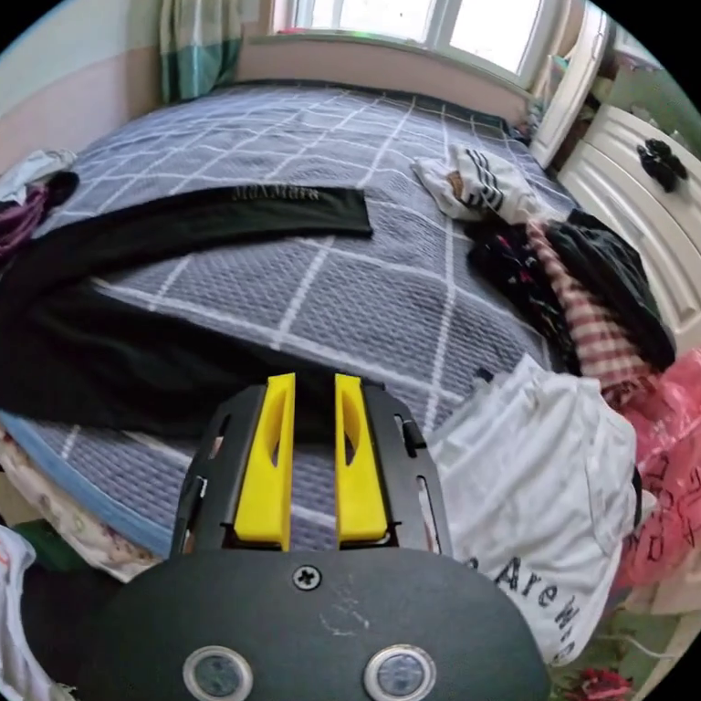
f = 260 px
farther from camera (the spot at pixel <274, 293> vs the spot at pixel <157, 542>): the spot at pixel <274, 293>
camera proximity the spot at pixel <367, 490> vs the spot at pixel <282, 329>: the spot at pixel <367, 490>
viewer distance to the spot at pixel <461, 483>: 193 millimetres
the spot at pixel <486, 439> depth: 209 millimetres
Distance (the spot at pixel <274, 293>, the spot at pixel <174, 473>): 243 millimetres
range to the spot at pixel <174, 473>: 200 millimetres
